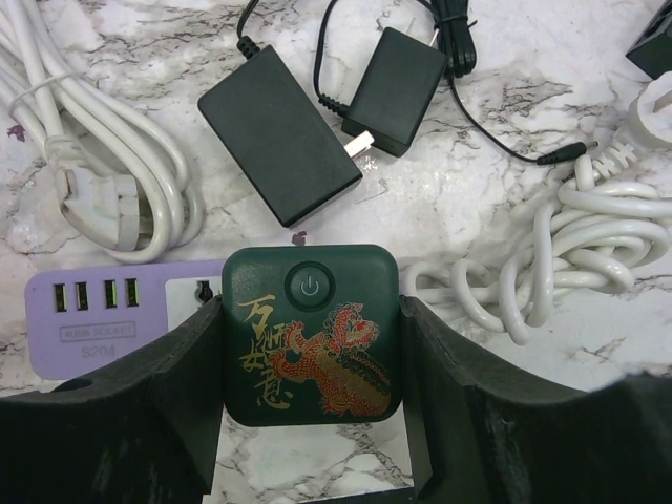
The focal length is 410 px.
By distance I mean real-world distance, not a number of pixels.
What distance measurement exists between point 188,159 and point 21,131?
0.279ft

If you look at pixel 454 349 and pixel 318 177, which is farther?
pixel 318 177

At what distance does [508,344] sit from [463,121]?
12.5 cm

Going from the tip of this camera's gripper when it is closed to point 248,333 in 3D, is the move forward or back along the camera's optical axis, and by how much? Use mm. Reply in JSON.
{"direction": "back", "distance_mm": 40}

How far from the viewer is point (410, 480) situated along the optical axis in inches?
2.39

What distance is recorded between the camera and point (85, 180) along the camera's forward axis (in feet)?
0.576

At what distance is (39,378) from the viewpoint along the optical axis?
20.9 cm

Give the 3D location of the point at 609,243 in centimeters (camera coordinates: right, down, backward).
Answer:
(12.2, -0.5, -18.3)

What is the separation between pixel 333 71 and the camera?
0.217 metres

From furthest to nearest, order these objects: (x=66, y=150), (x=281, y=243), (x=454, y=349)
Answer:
(x=281, y=243) → (x=66, y=150) → (x=454, y=349)

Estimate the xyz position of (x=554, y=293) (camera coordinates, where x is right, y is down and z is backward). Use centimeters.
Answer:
(10.1, 1.8, -19.1)

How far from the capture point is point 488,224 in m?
0.223

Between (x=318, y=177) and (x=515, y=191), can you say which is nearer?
(x=318, y=177)

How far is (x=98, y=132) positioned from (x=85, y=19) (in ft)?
0.232

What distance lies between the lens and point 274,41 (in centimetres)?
21.5

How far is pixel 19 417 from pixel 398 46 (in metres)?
0.203

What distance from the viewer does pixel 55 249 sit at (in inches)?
8.22

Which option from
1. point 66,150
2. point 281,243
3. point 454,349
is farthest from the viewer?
point 281,243

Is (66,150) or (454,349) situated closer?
(454,349)

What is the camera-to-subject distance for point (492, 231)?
224 millimetres

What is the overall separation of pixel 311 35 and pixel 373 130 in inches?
2.71

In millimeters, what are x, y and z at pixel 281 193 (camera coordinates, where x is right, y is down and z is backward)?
(-26, -28, -186)

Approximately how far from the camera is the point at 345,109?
0.201m

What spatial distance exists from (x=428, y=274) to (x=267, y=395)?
120 mm

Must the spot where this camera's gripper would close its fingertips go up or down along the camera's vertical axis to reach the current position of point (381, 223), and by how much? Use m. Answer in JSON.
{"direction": "up", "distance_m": 0.036}

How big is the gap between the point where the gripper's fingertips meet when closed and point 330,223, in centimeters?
7.8

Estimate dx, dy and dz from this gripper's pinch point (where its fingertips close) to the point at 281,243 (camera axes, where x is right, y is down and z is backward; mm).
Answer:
(-24, -26, -67)
